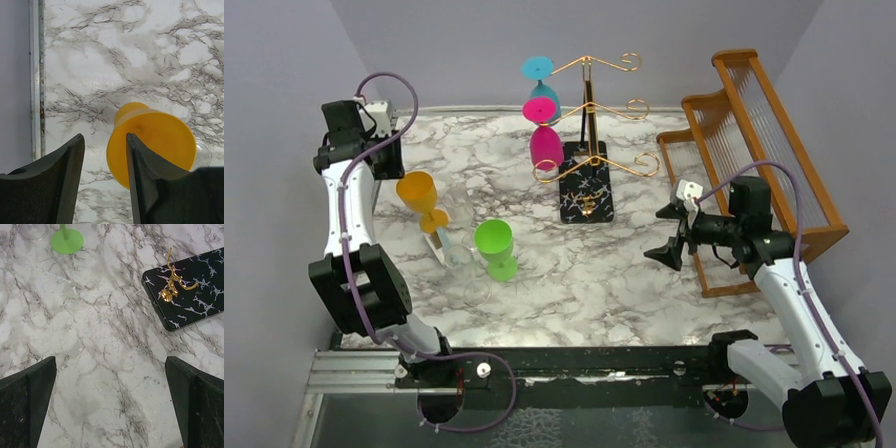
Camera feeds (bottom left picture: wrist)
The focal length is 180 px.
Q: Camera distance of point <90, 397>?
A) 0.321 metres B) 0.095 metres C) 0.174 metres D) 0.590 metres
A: A
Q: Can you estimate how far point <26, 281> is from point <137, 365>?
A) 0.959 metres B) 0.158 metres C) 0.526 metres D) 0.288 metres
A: D
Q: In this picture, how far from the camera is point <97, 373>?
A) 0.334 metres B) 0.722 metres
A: A
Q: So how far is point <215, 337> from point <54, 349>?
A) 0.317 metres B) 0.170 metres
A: A
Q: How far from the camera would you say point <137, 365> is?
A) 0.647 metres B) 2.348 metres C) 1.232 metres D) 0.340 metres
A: D
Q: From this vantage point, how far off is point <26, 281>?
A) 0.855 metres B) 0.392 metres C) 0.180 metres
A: B
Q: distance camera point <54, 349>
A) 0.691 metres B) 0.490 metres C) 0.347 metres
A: C
